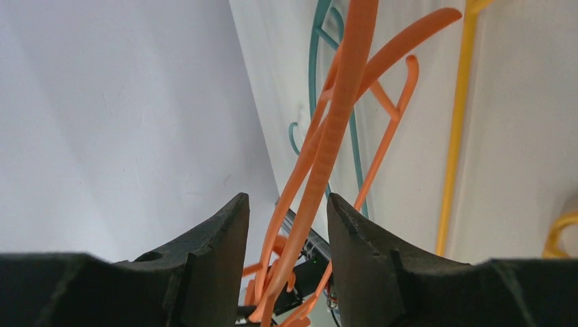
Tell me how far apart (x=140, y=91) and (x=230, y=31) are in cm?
27.1

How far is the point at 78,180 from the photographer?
0.70 meters

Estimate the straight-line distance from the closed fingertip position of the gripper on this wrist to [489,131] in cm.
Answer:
13.8

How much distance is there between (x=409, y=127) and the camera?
253 millimetres

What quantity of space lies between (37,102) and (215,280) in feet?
2.62

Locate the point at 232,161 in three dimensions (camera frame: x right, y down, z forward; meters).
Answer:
(-0.164, -0.007, 0.822)

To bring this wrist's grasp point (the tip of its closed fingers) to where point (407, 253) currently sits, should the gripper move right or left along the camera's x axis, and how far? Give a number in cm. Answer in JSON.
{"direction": "right", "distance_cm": 3.1}

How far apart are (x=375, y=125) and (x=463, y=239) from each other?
0.13m

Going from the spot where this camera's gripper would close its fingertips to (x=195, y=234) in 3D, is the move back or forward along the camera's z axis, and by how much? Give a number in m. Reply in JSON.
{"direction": "back", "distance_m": 0.057}

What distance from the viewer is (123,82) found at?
69.3 centimetres

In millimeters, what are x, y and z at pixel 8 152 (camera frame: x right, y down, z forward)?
(-624, -25, 641)

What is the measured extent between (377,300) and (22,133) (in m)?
0.85

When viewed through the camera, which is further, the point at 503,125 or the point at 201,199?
the point at 201,199

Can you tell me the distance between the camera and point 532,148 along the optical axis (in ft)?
0.54

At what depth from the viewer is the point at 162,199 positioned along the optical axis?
77.4 centimetres

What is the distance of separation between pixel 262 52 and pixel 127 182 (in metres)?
0.47

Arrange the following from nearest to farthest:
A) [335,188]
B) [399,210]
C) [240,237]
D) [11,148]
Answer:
1. [240,237]
2. [399,210]
3. [335,188]
4. [11,148]

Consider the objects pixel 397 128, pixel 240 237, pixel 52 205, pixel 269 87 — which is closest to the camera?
pixel 240 237

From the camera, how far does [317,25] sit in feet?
1.09

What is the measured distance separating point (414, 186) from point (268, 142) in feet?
1.65

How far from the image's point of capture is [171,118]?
745 mm

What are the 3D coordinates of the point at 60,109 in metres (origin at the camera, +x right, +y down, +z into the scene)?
(-0.525, -0.123, 0.659)

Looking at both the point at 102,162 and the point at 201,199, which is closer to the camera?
the point at 102,162

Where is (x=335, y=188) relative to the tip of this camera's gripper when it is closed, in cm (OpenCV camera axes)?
(6.8, 2.0, 29.3)

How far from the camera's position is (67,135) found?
67.3 centimetres

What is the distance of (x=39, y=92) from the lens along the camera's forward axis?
64.0 centimetres

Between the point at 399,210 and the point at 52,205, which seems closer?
the point at 399,210
